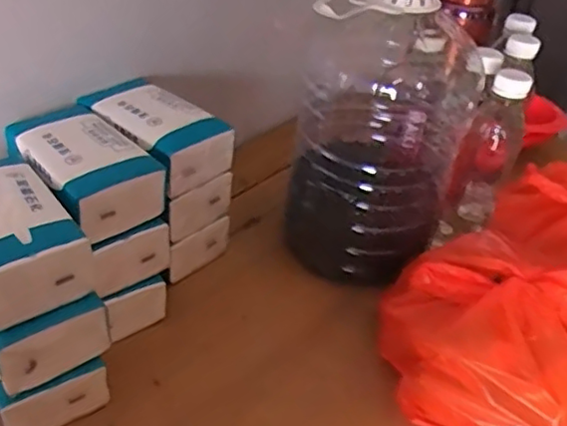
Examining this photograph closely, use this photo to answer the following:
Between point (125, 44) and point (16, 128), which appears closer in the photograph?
point (16, 128)

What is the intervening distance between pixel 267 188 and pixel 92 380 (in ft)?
1.276

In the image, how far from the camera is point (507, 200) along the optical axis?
0.745m

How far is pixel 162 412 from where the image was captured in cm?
52.9

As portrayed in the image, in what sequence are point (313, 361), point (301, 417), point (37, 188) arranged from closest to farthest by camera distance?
point (37, 188) < point (301, 417) < point (313, 361)

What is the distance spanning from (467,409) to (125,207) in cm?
32.5

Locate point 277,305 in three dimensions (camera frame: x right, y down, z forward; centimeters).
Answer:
(-0.8, 9.8, 65.3)

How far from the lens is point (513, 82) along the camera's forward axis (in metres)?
0.619

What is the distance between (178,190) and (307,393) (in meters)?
0.224

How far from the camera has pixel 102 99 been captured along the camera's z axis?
0.636 meters

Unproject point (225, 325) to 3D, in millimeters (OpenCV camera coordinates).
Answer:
(-60, 115, 618)

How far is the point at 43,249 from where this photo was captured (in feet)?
1.407

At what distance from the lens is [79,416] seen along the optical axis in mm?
511

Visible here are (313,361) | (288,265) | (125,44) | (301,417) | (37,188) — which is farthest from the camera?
(125,44)

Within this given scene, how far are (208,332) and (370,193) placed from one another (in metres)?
0.218

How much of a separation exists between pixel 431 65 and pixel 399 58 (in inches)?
1.69

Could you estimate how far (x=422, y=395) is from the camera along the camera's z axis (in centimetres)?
53.2

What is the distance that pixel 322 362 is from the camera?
597 millimetres

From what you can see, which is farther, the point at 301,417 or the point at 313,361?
the point at 313,361

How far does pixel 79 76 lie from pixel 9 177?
0.295 meters

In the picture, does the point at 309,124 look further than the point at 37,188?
Yes

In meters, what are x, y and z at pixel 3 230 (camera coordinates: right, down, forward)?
(-0.212, 0.014, 0.430)

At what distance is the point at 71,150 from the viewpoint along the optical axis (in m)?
0.529
